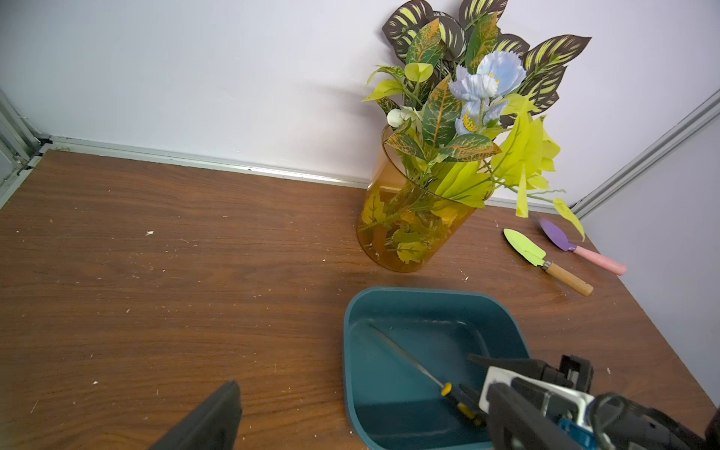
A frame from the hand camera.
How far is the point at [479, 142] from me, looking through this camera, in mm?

231 mm

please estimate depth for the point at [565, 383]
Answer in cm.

21.2 cm

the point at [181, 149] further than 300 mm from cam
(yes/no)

yes

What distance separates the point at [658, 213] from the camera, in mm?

580 mm

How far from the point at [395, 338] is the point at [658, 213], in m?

0.702 m

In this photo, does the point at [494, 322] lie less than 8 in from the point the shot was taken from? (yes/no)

no

